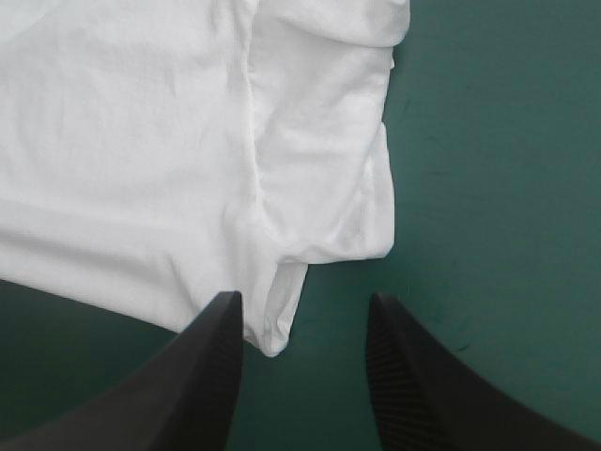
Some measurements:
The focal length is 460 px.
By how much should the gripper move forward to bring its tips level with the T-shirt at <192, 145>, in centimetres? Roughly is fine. 19 centimetres in the pointing direction.
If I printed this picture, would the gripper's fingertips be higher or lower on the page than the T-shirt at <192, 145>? In the picture, the gripper's fingertips appear lower than the T-shirt at <192, 145>.
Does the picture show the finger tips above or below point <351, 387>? The finger tips appear above point <351, 387> in the picture.
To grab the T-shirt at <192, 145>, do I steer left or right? Going by the photo, left.
